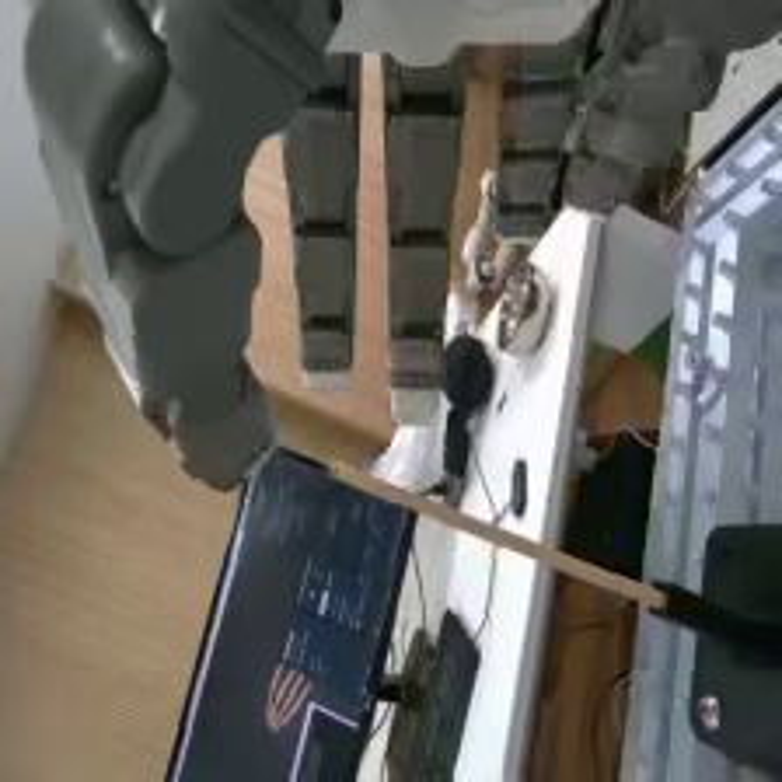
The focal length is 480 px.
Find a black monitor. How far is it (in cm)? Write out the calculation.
Pixel: (291, 595)
Endpoints: (210, 611), (386, 655)
Apparent span = sqrt((386 - 210)^2 + (655 - 611)^2) = 181 px
Actual span ≈ 32.9 cm
Distance = focal length * actual span / apparent span = 480 * 32.9 / 181 = 87.2 cm
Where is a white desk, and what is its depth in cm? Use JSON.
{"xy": [553, 315], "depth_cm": 70.6}
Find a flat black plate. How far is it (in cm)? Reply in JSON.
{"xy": [745, 560], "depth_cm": 20.4}
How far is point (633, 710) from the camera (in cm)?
26.6
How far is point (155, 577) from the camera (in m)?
2.428
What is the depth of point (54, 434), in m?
2.496
